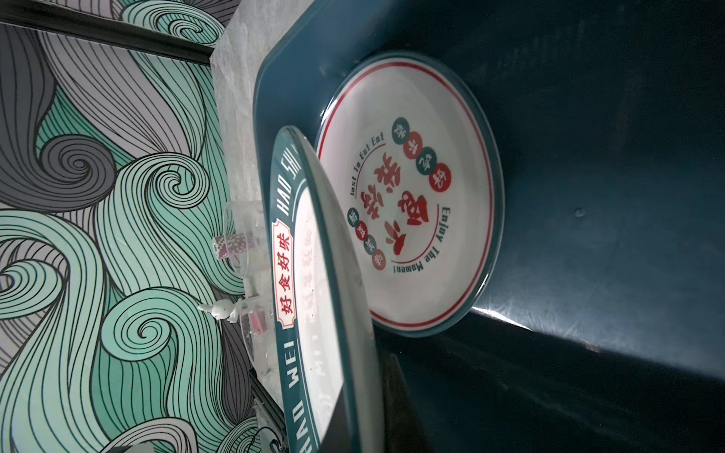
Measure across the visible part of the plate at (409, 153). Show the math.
Actual span ≈ 17.6 cm
Edges: (375, 56), (462, 315)
Span in pixels = √((462 - 375)² + (315 - 56)²) = 273 px
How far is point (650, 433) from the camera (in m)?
0.121
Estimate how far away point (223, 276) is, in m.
0.639
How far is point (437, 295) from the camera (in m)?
0.178
